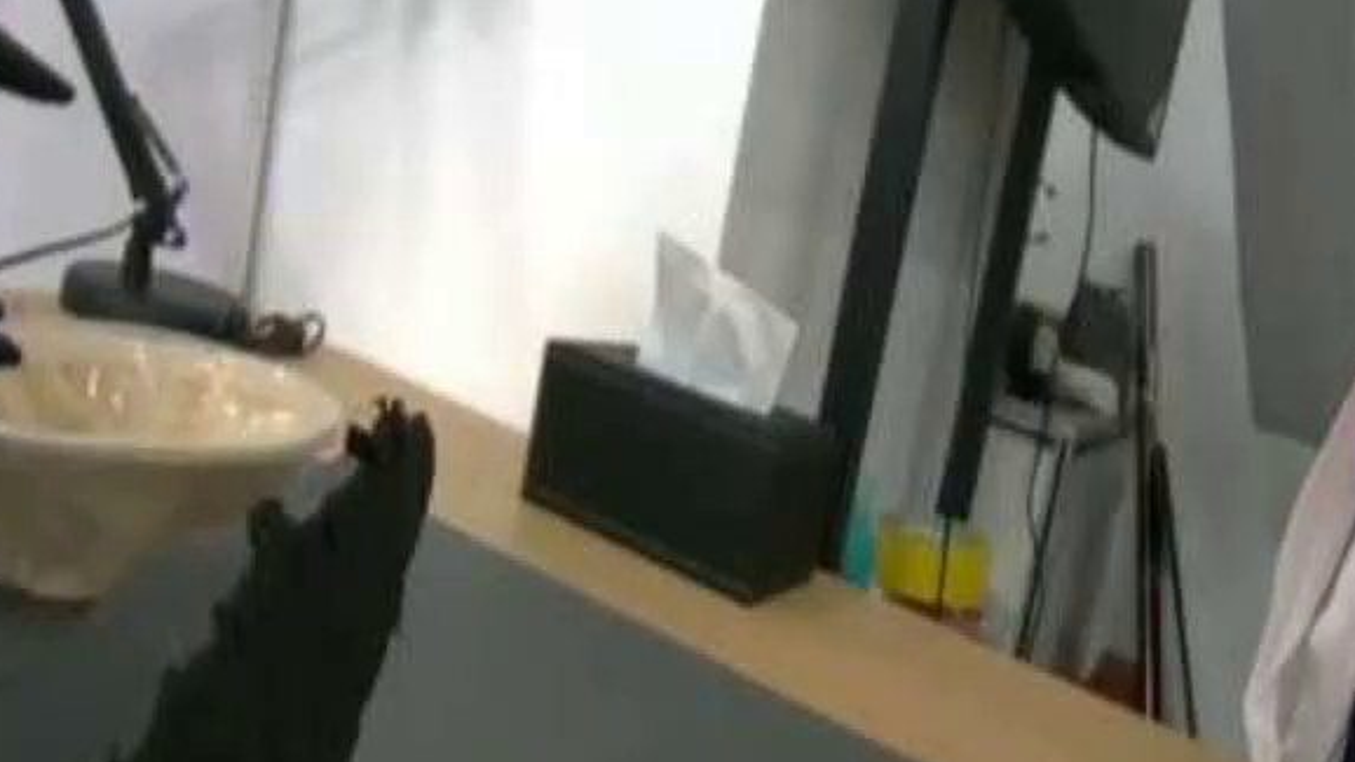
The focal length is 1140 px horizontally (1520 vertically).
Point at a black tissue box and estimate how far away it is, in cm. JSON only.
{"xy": [704, 484], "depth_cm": 80.6}
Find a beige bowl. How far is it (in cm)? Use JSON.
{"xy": [24, 453], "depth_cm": 46.3}
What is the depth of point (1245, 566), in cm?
292.0
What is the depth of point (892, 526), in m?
1.33
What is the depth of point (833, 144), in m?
1.12
